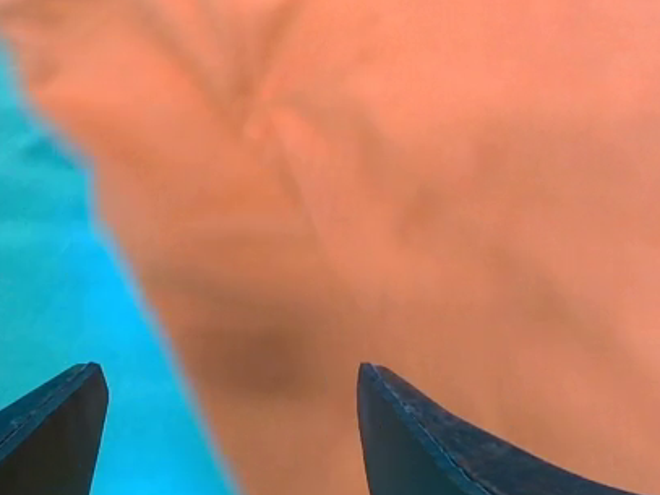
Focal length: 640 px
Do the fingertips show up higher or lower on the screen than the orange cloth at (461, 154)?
In the frame, the fingertips appear lower than the orange cloth at (461, 154).

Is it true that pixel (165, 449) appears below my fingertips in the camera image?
Yes.

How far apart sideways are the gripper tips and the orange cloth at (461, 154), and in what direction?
That's 69 millimeters to the right.

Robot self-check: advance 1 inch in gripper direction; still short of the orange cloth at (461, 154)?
Yes

